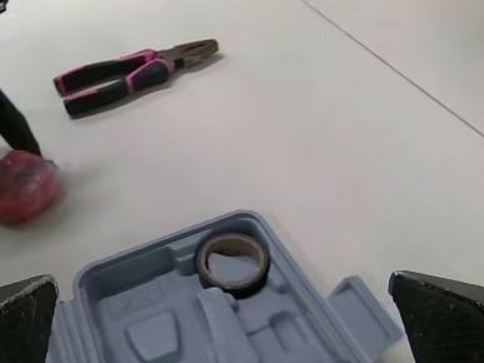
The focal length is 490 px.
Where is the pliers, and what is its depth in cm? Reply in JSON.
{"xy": [131, 74], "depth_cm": 42.6}
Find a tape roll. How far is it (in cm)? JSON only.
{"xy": [231, 244], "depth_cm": 29.9}
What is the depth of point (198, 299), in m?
0.275
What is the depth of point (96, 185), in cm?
36.5
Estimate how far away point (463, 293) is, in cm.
7.9
